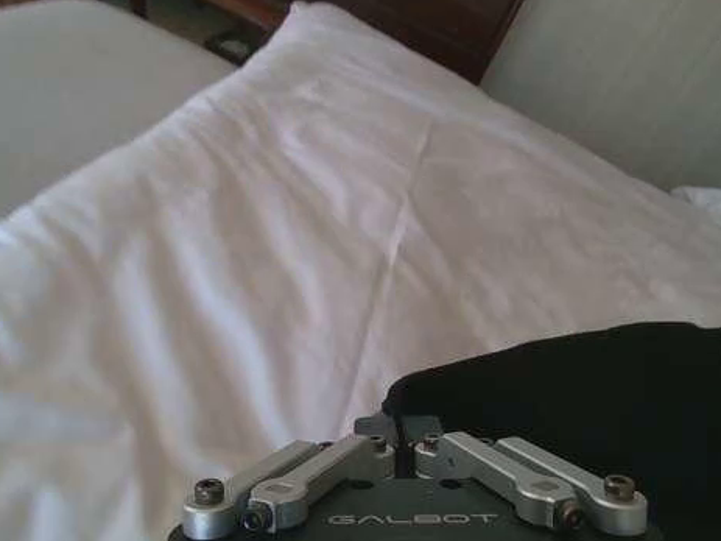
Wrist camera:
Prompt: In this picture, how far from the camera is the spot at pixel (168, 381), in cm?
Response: Close to 38.5 cm.

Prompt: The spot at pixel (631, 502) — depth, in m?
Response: Its depth is about 0.145 m.

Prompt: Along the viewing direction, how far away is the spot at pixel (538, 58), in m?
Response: That's 3.194 m.

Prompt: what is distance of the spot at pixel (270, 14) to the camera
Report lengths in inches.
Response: About 55.3 in from the camera.

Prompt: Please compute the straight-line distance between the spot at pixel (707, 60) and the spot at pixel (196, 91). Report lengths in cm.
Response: Just about 286.3 cm.

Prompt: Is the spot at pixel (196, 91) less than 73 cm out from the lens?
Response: No.

